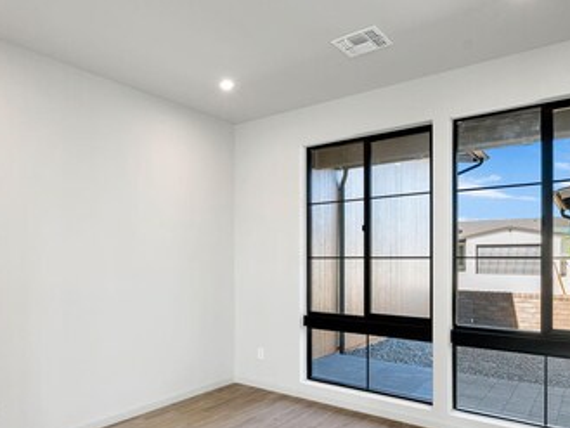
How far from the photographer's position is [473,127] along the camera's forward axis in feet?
13.3

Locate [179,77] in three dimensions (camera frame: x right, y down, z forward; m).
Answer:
(-0.95, -1.18, 3.86)

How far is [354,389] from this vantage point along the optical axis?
4.36 m

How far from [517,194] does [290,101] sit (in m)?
2.20

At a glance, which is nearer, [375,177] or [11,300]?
[11,300]

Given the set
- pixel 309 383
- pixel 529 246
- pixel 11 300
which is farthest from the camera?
pixel 309 383

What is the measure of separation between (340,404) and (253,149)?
2.88m

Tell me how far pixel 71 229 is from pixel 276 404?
8.42ft

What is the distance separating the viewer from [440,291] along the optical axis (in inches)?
152

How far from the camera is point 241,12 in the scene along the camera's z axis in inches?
115

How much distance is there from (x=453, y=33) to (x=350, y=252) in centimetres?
213

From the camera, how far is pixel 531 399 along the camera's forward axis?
4.68 meters

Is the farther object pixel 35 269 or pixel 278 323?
pixel 278 323

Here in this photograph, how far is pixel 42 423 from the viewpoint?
301cm

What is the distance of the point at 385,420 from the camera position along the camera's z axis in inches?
155

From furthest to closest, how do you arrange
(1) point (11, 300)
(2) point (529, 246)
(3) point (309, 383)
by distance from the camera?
(3) point (309, 383), (2) point (529, 246), (1) point (11, 300)

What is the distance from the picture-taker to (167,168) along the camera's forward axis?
14.2 feet

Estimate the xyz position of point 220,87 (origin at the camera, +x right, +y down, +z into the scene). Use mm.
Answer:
(-625, -1149, 4133)

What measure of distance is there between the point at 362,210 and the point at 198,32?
92.3 inches

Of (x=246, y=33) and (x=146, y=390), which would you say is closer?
(x=246, y=33)

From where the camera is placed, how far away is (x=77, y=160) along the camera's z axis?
347cm

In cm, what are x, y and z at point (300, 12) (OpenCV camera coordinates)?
(7, -127, 298)

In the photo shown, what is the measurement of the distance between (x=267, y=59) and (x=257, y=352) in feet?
9.95
